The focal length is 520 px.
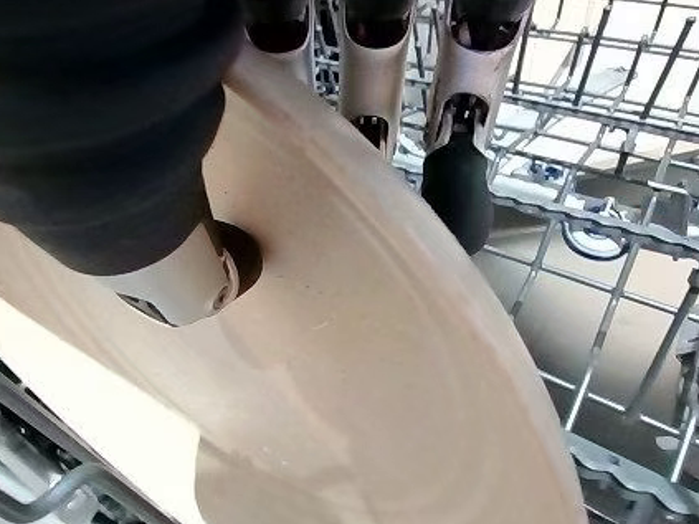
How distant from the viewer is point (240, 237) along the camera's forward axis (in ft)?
0.391

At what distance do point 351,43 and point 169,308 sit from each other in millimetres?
70

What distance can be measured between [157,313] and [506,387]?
6.9 cm

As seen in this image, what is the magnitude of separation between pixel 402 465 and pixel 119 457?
13.0 centimetres

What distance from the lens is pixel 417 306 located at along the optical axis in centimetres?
9.6

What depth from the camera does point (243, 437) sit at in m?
0.196

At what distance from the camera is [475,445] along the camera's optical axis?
109mm

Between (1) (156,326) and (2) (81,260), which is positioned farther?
(1) (156,326)

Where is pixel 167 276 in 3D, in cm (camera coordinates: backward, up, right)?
(-8.8, -0.3, -3.2)

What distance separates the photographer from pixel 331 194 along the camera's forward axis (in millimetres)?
81

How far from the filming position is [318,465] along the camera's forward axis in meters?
0.171

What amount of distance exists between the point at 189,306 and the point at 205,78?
54 mm

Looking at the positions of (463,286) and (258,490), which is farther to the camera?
(258,490)

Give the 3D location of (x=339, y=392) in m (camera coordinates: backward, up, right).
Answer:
(-0.138, -0.035, -0.003)

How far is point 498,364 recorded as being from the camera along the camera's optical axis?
0.091 m

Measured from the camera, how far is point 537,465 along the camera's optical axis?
3.92 inches

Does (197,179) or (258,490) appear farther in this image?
(258,490)
